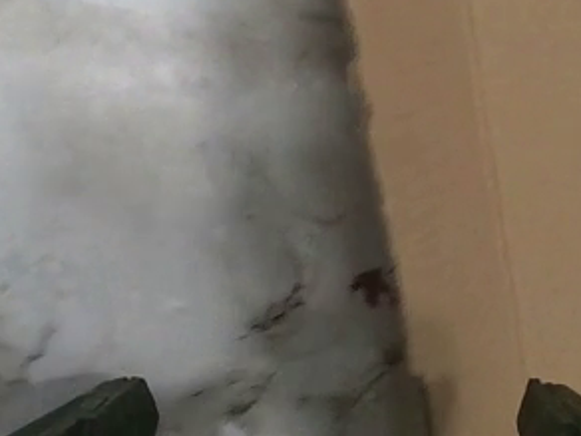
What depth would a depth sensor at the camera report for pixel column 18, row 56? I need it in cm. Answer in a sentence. By my estimate, pixel column 18, row 56 is 14.3 centimetres from the camera.
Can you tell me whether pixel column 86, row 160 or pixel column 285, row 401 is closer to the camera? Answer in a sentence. Of the two, pixel column 86, row 160 and pixel column 285, row 401, the one nearest the camera is pixel column 86, row 160.
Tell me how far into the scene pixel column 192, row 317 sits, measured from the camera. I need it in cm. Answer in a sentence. The z-distance from the camera to pixel column 192, row 317 is 16.0 centimetres.
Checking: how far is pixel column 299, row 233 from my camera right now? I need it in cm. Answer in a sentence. Pixel column 299, row 233 appears at a camera distance of 17.0 centimetres.
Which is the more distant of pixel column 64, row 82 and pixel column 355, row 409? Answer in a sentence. Of pixel column 64, row 82 and pixel column 355, row 409, the one sitting further away is pixel column 355, row 409.
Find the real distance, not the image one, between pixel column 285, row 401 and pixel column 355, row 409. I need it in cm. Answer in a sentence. The 3D distance between pixel column 285, row 401 and pixel column 355, row 409 comes to 1.9 centimetres.
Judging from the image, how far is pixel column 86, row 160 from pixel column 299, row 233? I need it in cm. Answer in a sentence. The Euclidean distance from pixel column 86, row 160 to pixel column 299, row 233 measures 4.7 centimetres.
